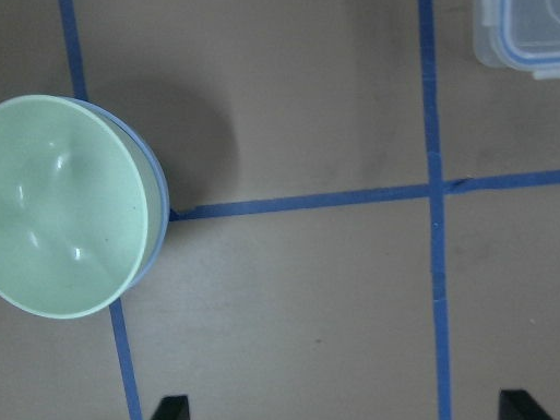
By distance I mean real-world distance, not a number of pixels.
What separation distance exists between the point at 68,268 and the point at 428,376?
0.914 feet

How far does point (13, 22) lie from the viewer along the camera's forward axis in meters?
0.367

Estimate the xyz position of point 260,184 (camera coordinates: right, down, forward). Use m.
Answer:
(-0.014, -0.018, 0.370)

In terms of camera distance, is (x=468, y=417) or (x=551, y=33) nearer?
(x=551, y=33)

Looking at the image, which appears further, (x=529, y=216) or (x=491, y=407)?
(x=491, y=407)

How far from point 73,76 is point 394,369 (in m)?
0.321

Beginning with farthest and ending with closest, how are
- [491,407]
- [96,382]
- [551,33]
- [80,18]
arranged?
[96,382] > [491,407] > [80,18] > [551,33]

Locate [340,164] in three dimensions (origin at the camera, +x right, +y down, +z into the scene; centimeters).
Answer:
(4.3, -3.3, 36.3)

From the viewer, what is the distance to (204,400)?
0.406m

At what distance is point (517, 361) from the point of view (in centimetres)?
37.7

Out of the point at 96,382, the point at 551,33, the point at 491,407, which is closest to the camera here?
the point at 551,33

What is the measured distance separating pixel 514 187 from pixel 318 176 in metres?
0.140

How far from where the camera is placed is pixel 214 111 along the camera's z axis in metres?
0.364

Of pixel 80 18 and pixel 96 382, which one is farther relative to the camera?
pixel 96 382

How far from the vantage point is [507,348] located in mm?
376

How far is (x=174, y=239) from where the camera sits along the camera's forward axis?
0.385 meters

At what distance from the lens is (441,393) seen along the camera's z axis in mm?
388

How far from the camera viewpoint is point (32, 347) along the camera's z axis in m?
0.412

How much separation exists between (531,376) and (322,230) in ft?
0.647

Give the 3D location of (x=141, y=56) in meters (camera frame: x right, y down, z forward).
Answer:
(-0.097, -0.108, 0.362)

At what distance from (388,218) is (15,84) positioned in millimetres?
286

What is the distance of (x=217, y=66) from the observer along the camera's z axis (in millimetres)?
358

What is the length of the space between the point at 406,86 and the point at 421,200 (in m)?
0.081
